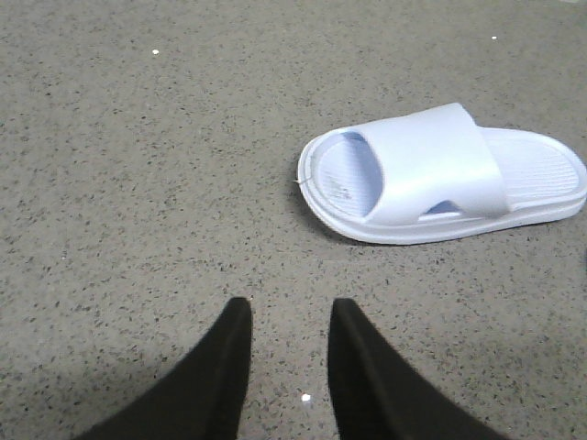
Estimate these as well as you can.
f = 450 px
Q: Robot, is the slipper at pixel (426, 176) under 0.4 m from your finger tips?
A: yes
